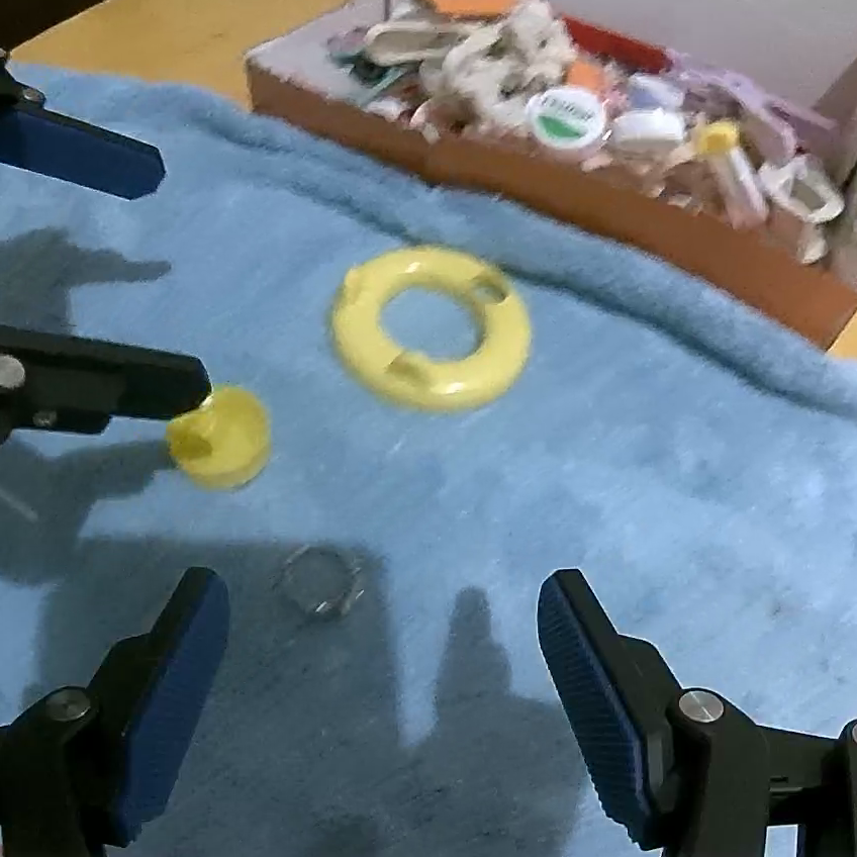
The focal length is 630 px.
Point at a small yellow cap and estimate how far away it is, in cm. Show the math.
Pixel: (223, 437)
Endpoints: (184, 471), (266, 409)
Span in pixels = sqrt((266 - 184)^2 + (471 - 409)^2) = 103 px
Physical span: about 3.0 cm
Distance from the camera = focal length * physical span / span in pixels = 630 * 3.0 / 103 = 18.3 cm
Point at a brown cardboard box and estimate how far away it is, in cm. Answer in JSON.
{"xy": [587, 197], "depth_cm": 20.2}
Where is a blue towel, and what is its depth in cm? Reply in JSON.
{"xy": [688, 485], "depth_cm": 18.2}
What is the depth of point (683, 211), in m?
0.18
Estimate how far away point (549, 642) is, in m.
0.11
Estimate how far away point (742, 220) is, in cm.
22.3
